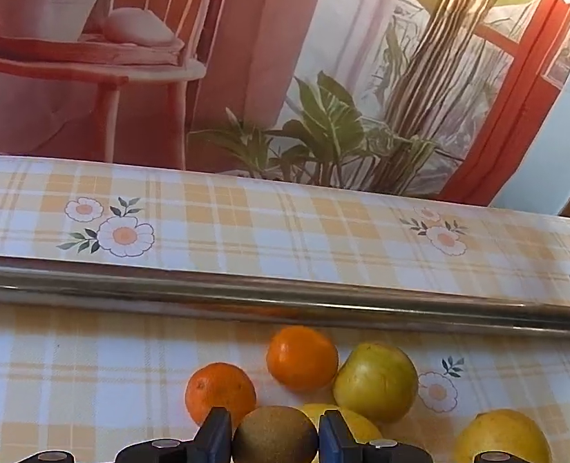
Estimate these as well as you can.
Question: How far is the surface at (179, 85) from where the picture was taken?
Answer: Somewhere near 0.651 meters.

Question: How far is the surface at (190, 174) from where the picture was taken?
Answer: Somewhere near 0.422 meters.

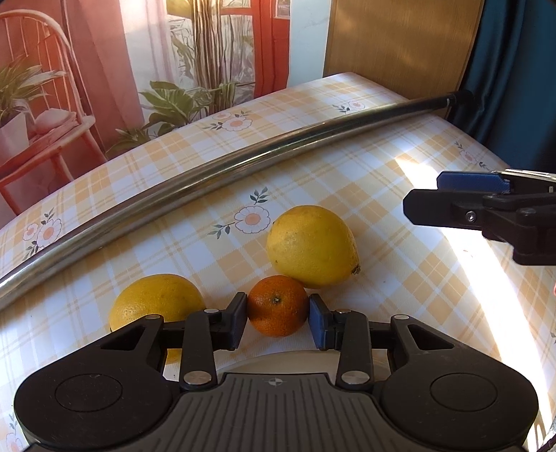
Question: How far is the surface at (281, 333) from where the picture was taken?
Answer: Somewhere near 0.138 meters.

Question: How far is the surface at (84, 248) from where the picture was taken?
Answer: Somewhere near 0.185 meters.

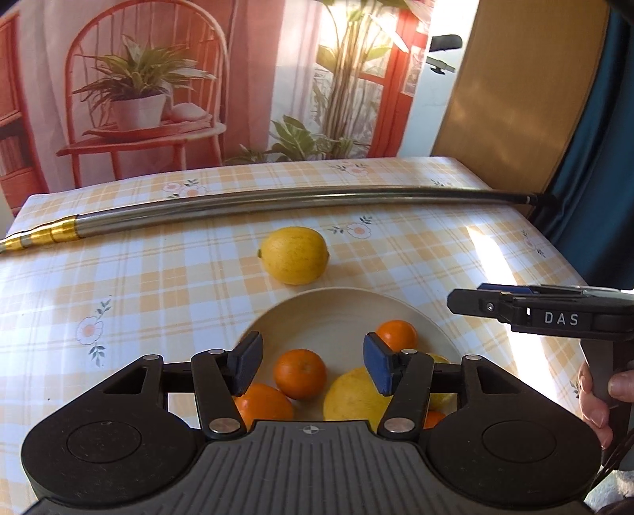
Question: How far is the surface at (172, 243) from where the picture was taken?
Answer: Somewhere near 0.304 meters.

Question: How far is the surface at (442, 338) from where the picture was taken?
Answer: Somewhere near 0.238 meters.

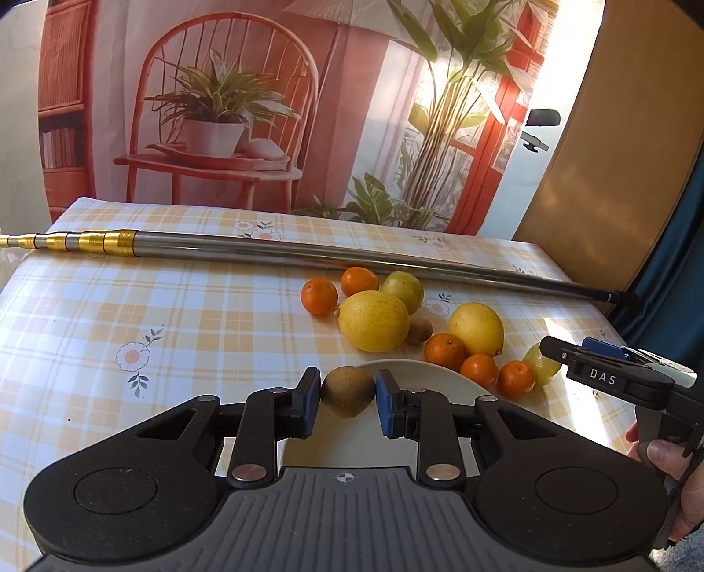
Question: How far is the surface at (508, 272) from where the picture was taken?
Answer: Somewhere near 0.438 meters.

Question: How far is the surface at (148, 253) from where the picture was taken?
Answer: Somewhere near 0.313 meters.

